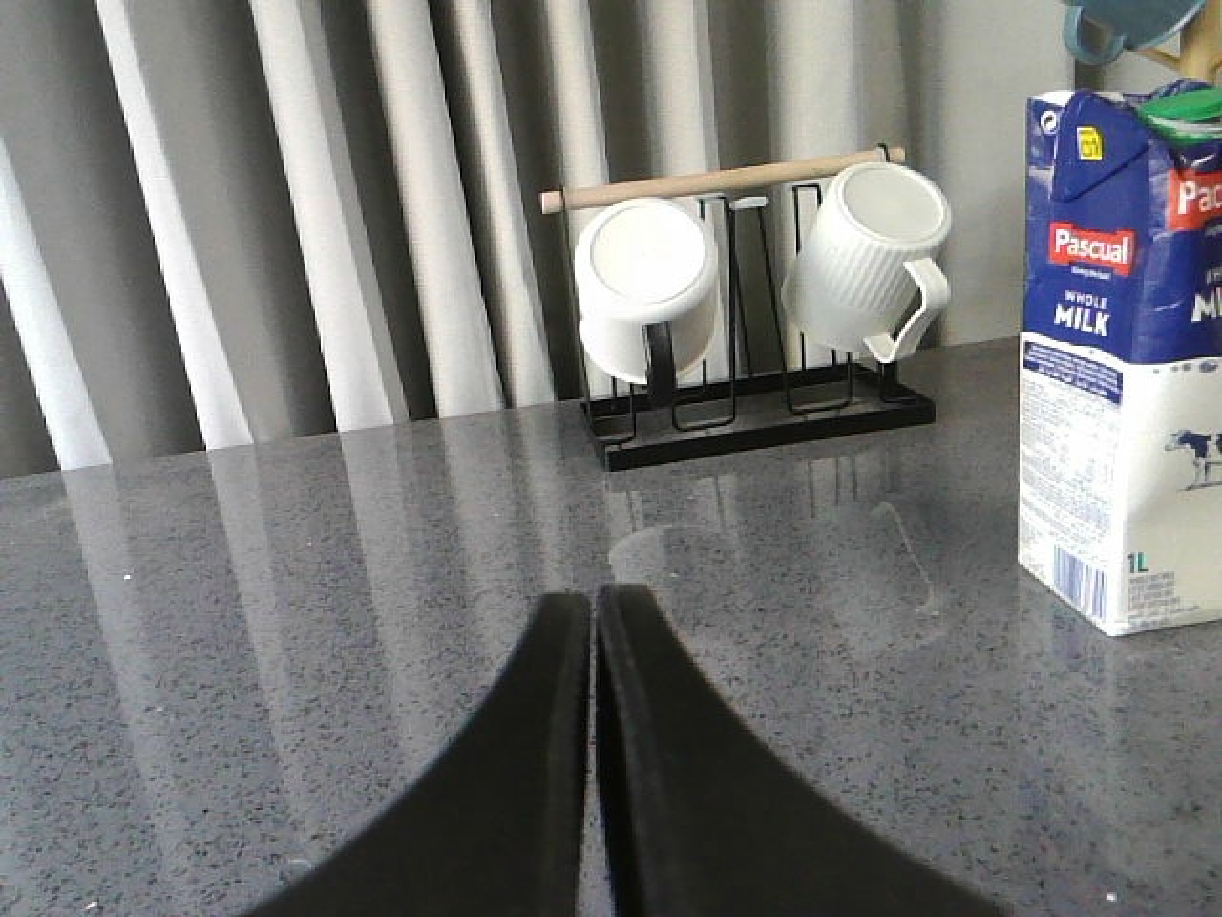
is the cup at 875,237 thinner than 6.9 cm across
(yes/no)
No
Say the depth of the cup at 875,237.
About 549 mm
